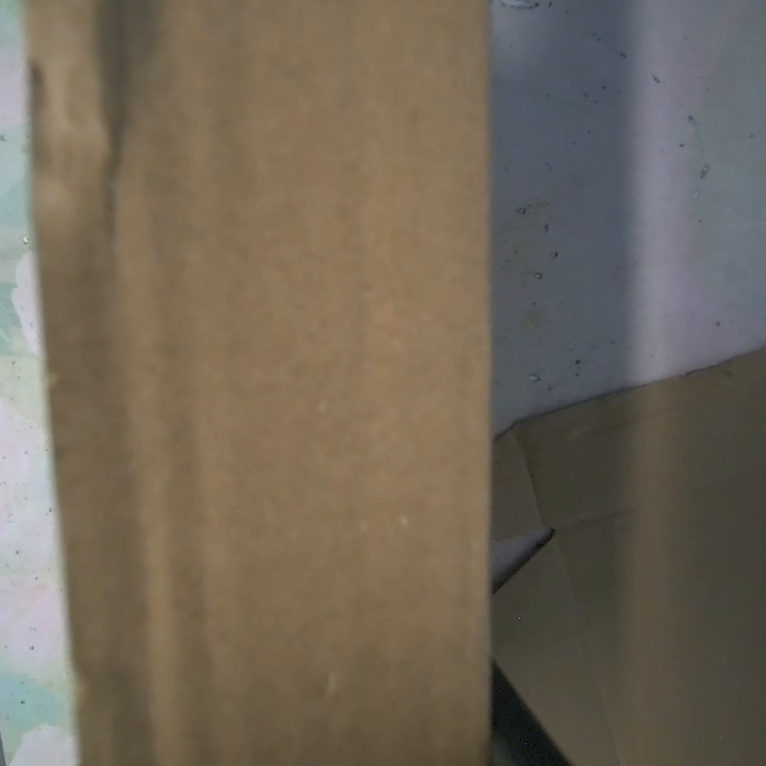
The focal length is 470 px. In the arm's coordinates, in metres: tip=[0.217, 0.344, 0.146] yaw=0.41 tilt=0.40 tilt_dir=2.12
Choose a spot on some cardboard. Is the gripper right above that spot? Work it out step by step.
Cardboard: pixel (221, 671)
Going straight down, the gripper lands at: (325, 459)
Error right in the image ≈ -0.010 m
Error up in the image ≈ 0.015 m, ignoring height (the point only appears below the landing spot because of the viewpoint)
Image right, in the arm's axes = (cos(yaw), sin(yaw)) = (cos(0.41), sin(0.41)) = (0.917, 0.399)
Image up, in the arm's axes = (-sin(yaw), cos(yaw)) = (-0.399, 0.917)
Move = error right × image right + error up × image up = -0.010 × (0.917, 0.399) + 0.015 × (-0.399, 0.917) = (-0.015, 0.010) m
Target = tip + move = (0.217, 0.344) + (-0.015, 0.010) = (0.202, 0.354) m
Distance to move = √((-0.015)² + 0.010²) = 0.018 m
Lined up (within 0.02 m)? 0.018 < 0.02, so yes
